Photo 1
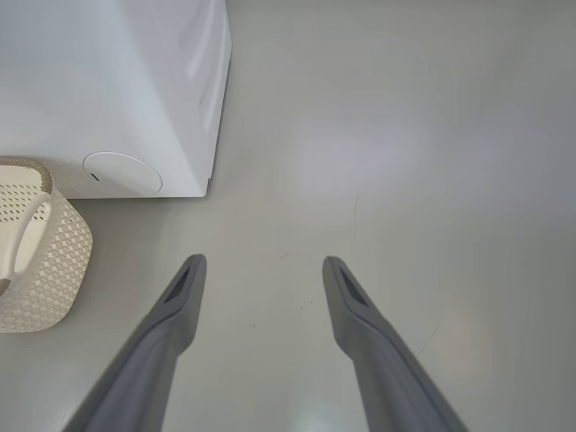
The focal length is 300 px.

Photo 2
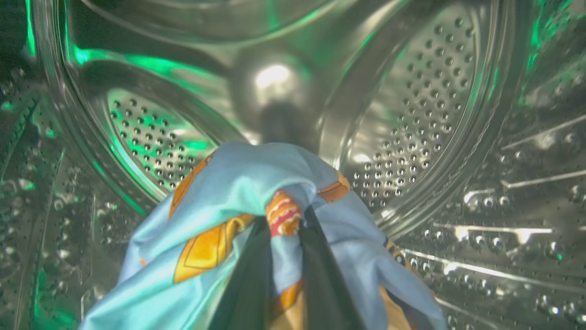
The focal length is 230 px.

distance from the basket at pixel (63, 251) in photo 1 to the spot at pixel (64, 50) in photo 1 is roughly 236 millimetres
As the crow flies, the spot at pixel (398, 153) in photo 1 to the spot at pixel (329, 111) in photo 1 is 140 millimetres.
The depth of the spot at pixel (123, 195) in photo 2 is 309 millimetres.
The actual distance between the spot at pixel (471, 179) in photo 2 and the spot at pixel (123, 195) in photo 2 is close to 468 millimetres.
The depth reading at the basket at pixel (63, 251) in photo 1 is 336 millimetres.
